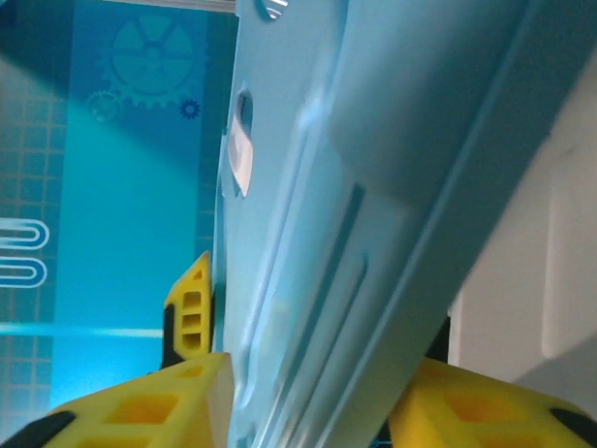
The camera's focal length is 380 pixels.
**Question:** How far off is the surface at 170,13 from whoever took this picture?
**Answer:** Approx. 22.1 in.

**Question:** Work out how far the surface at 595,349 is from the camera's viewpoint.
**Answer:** Approx. 9.2 in.

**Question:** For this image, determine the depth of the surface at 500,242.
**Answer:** Approx. 9.3 in.

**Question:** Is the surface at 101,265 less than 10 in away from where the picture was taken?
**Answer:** No.

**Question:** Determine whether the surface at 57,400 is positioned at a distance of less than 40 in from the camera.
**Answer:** Yes.

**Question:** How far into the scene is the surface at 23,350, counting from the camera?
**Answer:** Approx. 20.8 in.

